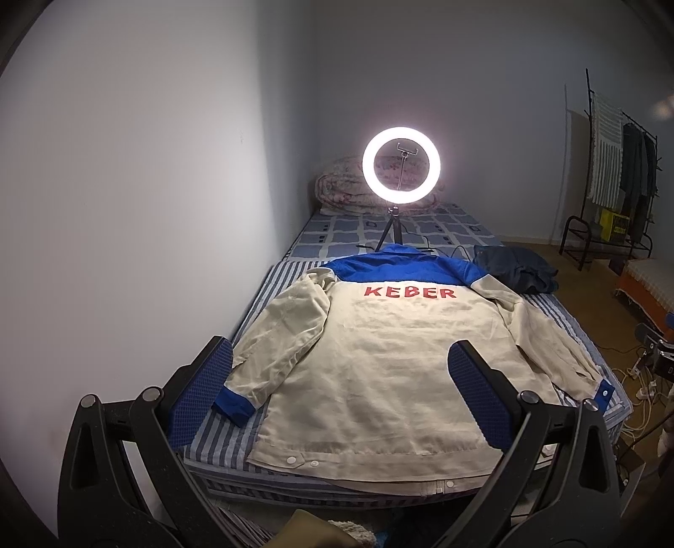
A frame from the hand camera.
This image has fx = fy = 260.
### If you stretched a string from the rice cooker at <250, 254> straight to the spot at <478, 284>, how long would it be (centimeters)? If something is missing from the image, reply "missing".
missing

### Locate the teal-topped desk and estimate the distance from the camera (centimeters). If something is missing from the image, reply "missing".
missing

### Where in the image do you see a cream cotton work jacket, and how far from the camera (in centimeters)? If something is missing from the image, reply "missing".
<379, 362>, 52.5 centimeters

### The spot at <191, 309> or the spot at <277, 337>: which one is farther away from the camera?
spot at <277, 337>

